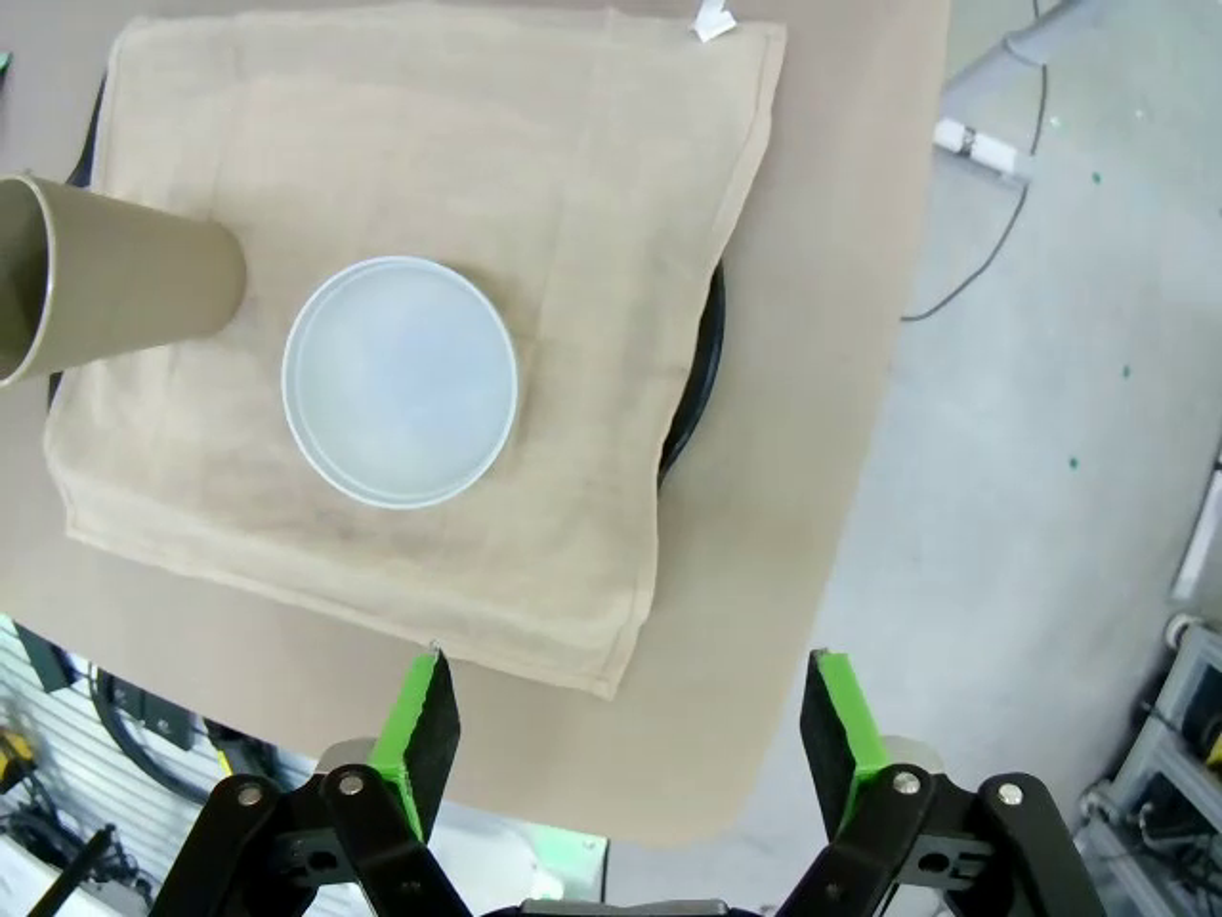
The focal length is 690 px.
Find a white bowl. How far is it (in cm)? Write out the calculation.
Location: (403, 383)
Edges: (400, 256), (400, 509)
Apparent size = 509 - 256 = 253 px
Physical size: about 12.4 cm
Distance = focal length * physical size / apparent size = 690 * 12.4 / 253 = 33.8 cm
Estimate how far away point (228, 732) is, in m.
0.537
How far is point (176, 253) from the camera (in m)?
0.266
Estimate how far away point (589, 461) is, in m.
0.351
